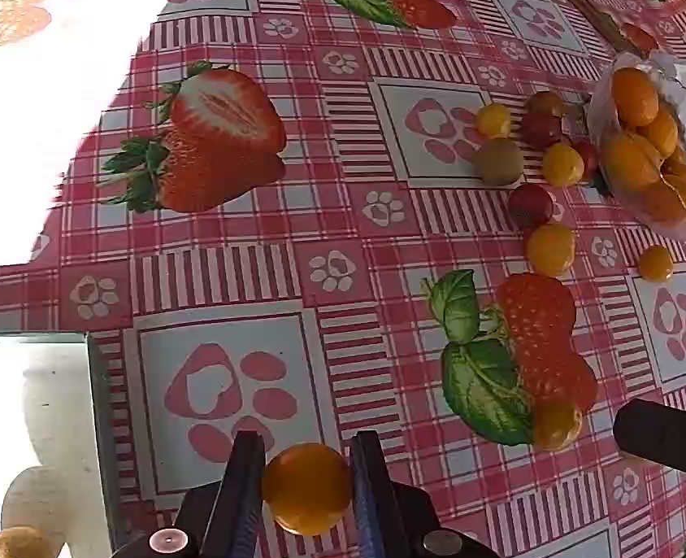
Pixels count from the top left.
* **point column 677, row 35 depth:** 39.3 centimeters.
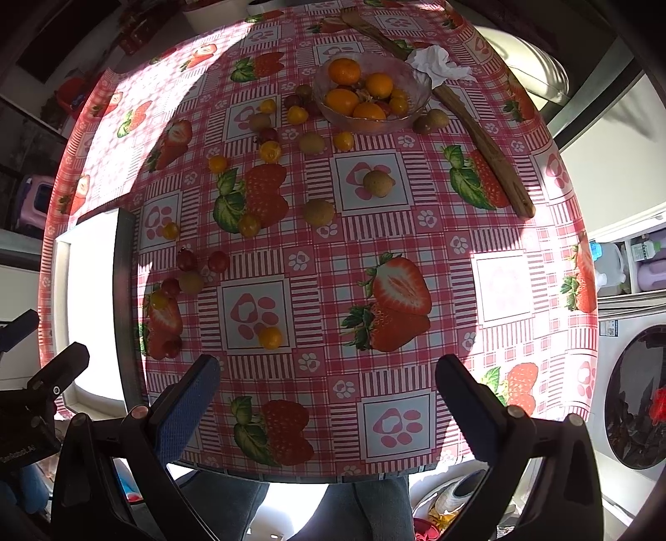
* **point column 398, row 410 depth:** 21.3 centimeters.
